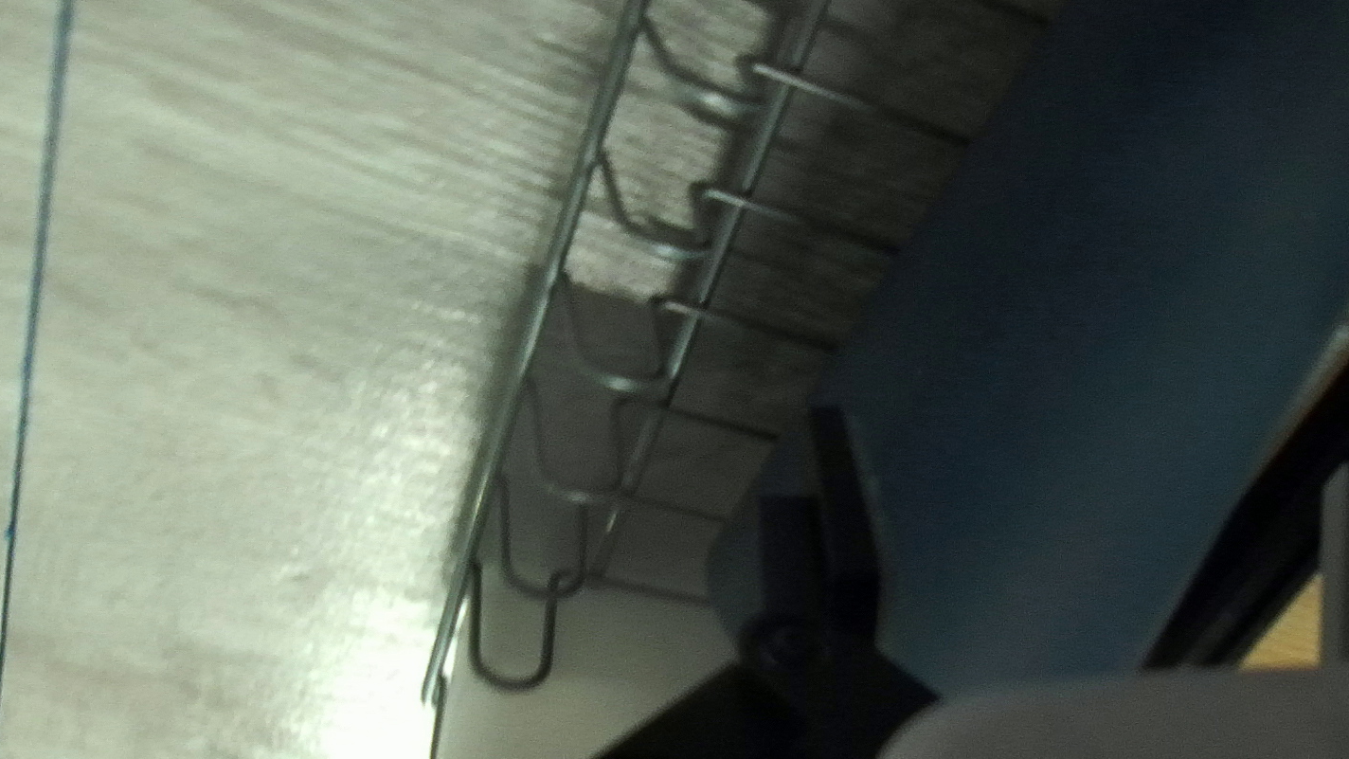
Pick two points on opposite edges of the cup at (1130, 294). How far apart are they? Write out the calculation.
Physical size ≈ 7.5 cm
Edge pixels: (948, 187), (1298, 394)
Size in the image = √((1298 − 948)² + (394 − 187)²) = 407 px
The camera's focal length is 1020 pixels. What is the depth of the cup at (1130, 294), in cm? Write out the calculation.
Depth = focal length × physical size / size in the image = 1020 × 7.5 / 407 = 18.8 cm
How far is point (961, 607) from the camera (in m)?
0.189
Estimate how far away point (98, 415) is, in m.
0.235
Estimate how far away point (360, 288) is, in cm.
22.9
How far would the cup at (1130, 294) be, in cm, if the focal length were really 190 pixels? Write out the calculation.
Depth = focal length × physical size / size in the image = 190 × 7.5 / 407 = 3.5 cm
